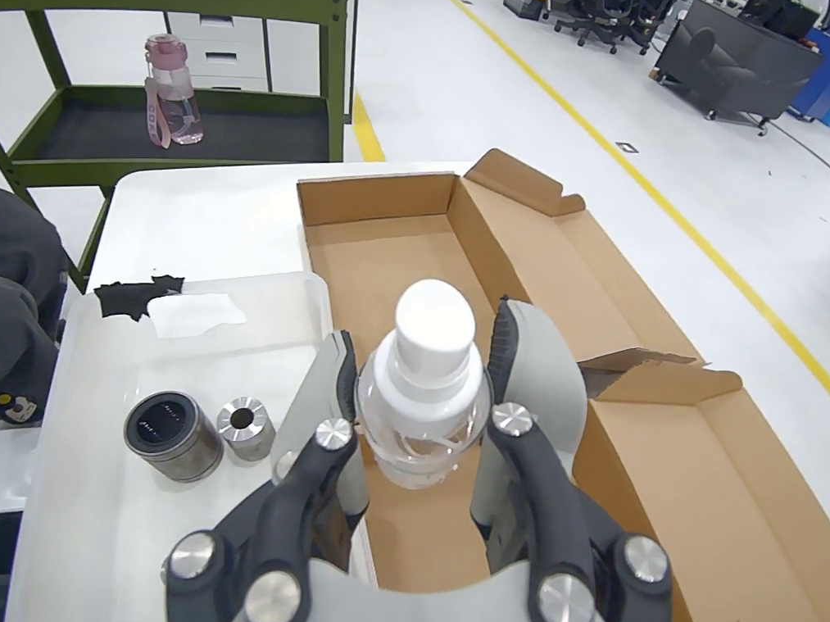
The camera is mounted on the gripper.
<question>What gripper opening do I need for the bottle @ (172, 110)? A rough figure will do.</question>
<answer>Approximately 9 cm</answer>
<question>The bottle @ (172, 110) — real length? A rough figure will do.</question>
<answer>Approximately 22 cm</answer>
